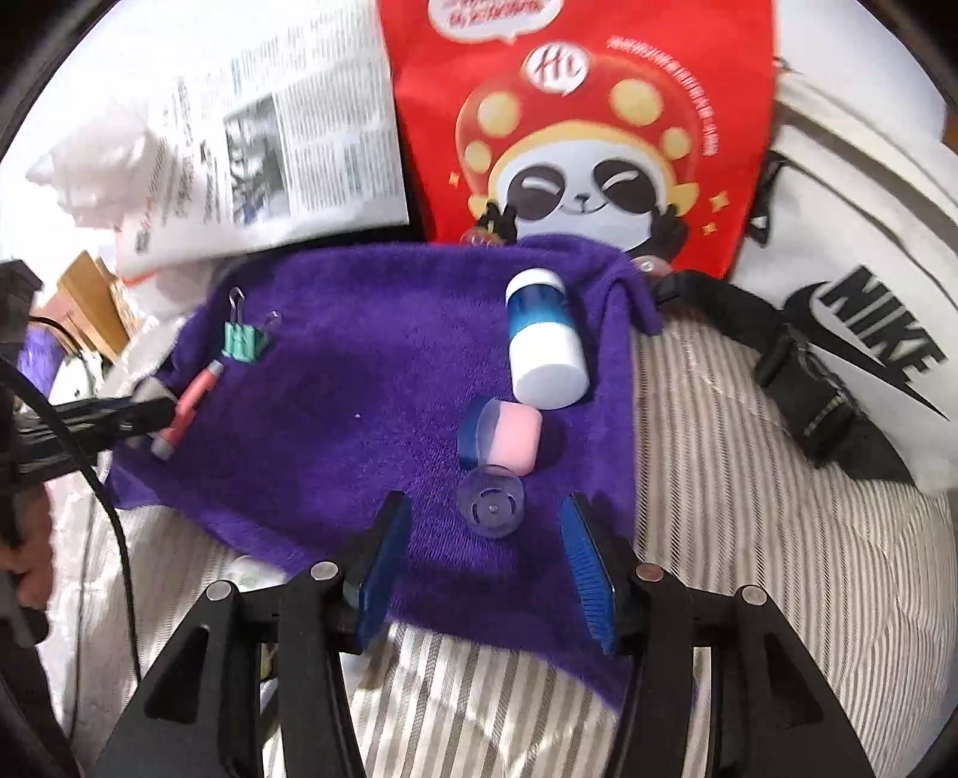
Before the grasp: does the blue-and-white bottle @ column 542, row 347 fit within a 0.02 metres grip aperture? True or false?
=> False.
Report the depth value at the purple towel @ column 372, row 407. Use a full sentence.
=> The purple towel @ column 372, row 407 has a depth from the camera of 0.200 metres.
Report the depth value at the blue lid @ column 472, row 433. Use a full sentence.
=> The estimated depth of the blue lid @ column 472, row 433 from the camera is 0.163 metres.
